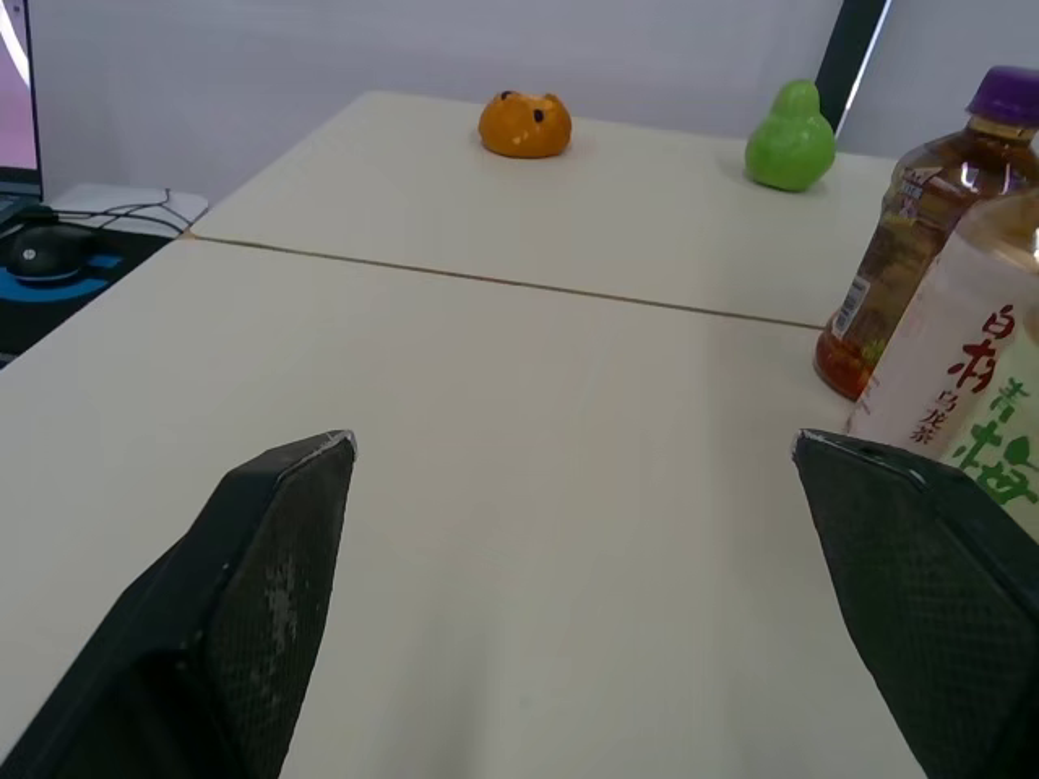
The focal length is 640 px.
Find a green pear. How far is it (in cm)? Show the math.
Position in the image: (791, 146)
Opposite edges: (765, 120), (832, 162)
Size in the image = sqrt((832 - 765)**2 + (162 - 120)**2) = 79 px
Real size ~ 6.9 cm
Distance = focal length * real size / size in the image = 640 * 6.9 / 79 = 55.9 cm
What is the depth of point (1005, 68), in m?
0.25
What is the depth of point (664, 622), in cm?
20.9
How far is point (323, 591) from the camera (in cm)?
8.5
